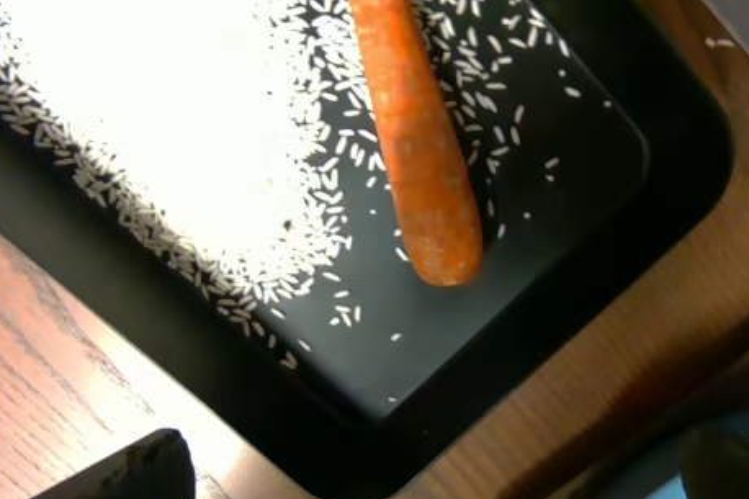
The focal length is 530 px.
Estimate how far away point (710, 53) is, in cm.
20.0
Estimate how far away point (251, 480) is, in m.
0.229
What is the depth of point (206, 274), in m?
0.204
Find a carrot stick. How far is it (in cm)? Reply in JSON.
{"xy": [435, 203], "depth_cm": 18.0}
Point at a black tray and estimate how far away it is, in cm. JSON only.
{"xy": [308, 427], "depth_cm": 20.7}
